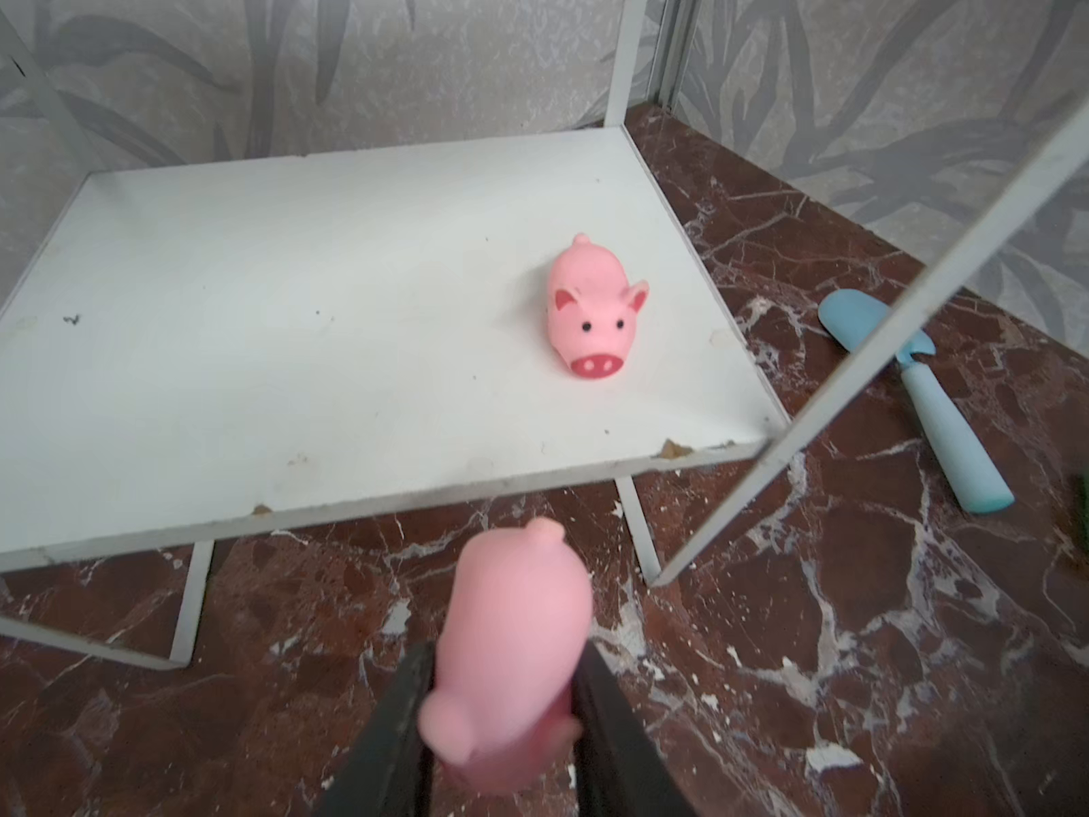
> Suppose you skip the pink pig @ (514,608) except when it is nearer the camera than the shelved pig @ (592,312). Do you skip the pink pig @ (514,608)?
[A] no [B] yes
A
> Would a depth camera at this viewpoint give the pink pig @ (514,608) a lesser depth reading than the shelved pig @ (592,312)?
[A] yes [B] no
A
